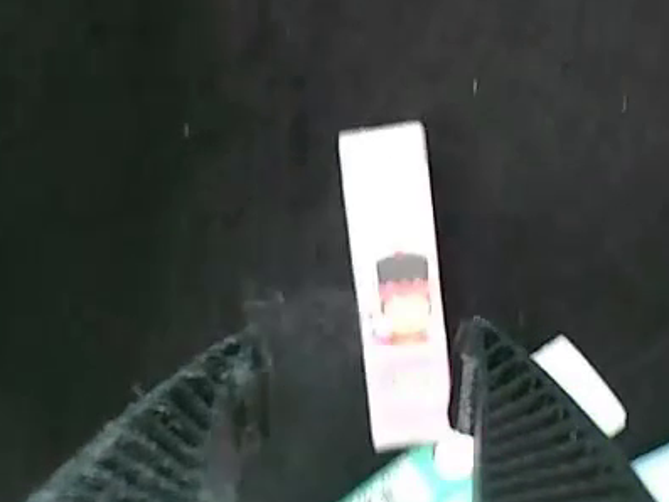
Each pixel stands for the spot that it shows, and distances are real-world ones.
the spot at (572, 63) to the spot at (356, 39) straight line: 4.5 centimeters
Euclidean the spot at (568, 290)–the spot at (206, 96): 8.7 centimeters
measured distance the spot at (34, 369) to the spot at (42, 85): 6.2 centimeters
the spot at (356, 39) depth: 15.9 centimeters
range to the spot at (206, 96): 16.1 centimeters
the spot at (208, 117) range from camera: 16.1 centimeters
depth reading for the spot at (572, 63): 15.8 centimeters
